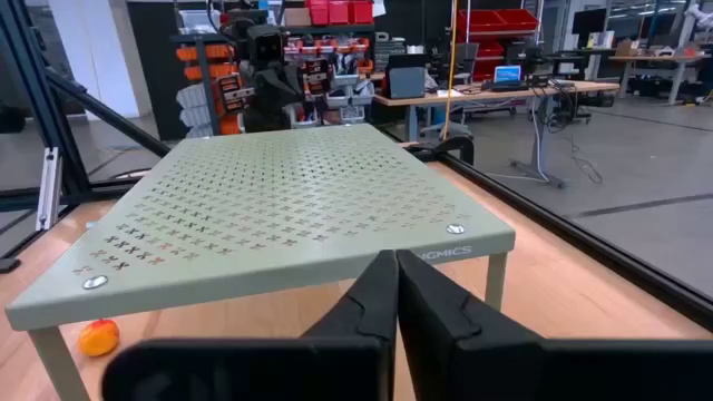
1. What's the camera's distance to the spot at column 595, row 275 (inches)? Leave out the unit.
13.5
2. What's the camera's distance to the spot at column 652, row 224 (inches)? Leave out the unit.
80.7
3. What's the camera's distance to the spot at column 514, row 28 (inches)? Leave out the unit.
131.2
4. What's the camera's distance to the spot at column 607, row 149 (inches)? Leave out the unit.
124.8
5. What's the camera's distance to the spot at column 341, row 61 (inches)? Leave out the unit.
87.8
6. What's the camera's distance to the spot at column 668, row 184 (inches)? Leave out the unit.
98.4
